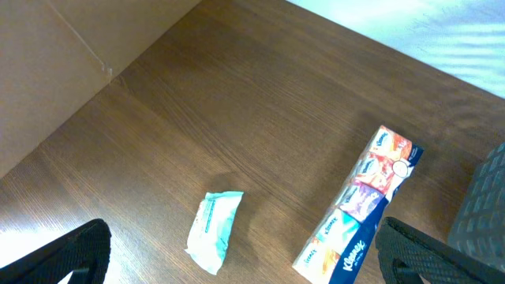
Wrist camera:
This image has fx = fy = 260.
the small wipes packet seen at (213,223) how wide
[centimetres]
The real width of the small wipes packet seen at (213,223) is roughly 5.9 centimetres.

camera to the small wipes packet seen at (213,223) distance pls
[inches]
In this image, the depth of the small wipes packet seen at (213,223) is roughly 15.4 inches.

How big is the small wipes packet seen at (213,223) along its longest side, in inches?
The estimated length of the small wipes packet seen at (213,223) is 4.5 inches.

